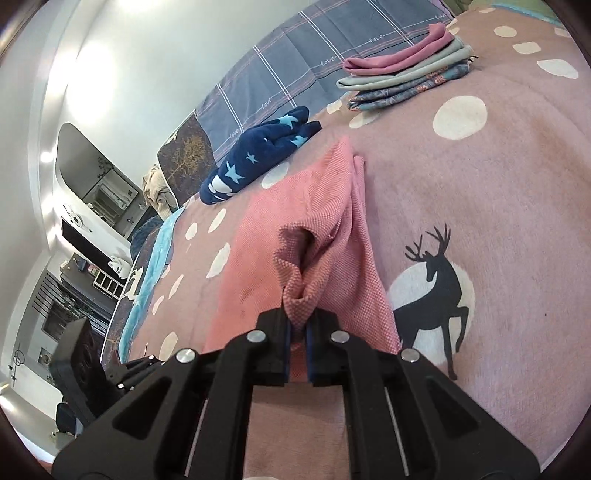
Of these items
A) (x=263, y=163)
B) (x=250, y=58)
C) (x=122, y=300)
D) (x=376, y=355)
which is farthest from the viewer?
(x=250, y=58)

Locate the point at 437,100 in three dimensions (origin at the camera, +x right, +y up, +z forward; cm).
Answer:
(17.2, 16.3, 20.1)

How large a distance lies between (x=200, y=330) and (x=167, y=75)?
61.67 inches

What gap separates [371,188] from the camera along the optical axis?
218 millimetres

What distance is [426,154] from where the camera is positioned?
182 mm

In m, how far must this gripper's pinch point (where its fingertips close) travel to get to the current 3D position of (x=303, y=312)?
0.032

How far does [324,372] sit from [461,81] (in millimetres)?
334

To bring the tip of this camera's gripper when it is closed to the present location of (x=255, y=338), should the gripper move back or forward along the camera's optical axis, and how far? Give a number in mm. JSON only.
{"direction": "back", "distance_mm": 51}

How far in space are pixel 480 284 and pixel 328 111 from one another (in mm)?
790

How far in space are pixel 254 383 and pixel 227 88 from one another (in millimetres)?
1317

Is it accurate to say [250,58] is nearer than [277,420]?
No

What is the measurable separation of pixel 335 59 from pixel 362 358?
1.056 m

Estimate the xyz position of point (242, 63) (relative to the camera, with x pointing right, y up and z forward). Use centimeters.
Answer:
(-27.9, 89.5, 91.6)

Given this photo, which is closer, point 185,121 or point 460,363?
point 460,363

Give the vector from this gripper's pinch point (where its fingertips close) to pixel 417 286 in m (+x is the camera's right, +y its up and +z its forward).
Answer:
(0.080, 0.002, 0.004)

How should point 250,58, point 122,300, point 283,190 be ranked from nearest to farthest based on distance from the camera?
1. point 283,190
2. point 122,300
3. point 250,58

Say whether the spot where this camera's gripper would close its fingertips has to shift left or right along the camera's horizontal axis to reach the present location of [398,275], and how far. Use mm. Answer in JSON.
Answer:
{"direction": "right", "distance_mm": 72}

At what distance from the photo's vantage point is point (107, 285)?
3131mm

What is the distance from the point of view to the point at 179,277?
497 mm

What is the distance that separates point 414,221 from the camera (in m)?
0.162

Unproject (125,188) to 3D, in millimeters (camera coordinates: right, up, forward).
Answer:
(-3196, 857, 3309)

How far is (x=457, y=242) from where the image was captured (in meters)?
0.126

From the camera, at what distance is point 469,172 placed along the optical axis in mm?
137

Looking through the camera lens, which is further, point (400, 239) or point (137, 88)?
point (137, 88)

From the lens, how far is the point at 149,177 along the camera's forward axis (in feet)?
4.597

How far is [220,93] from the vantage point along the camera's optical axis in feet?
3.395

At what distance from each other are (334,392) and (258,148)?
0.405 meters
